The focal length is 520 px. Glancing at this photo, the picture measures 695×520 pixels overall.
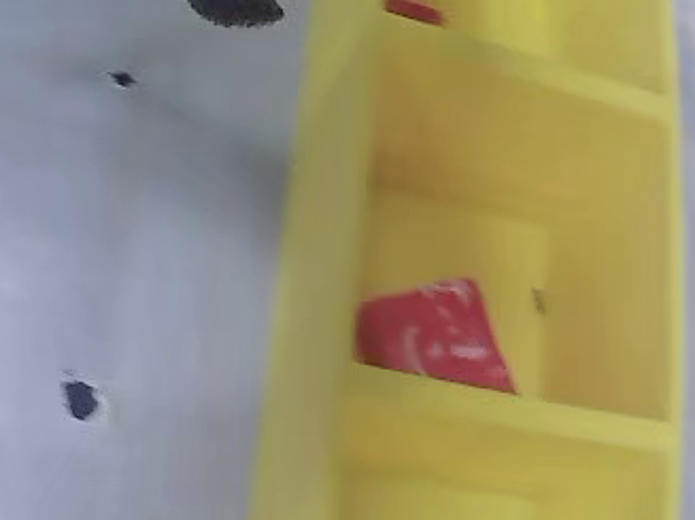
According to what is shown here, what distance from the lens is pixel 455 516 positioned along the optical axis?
0.220m

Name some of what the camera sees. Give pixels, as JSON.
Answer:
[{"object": "box", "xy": [309, 330]}]

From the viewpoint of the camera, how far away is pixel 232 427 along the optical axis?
0.198 m

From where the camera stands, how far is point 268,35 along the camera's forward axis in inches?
8.35

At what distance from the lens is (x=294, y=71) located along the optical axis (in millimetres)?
215

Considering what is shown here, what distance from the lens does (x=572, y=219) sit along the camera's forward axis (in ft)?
0.772

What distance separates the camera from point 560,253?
23.8 centimetres

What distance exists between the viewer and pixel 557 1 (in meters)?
0.256

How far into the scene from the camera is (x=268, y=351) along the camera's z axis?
0.670ft
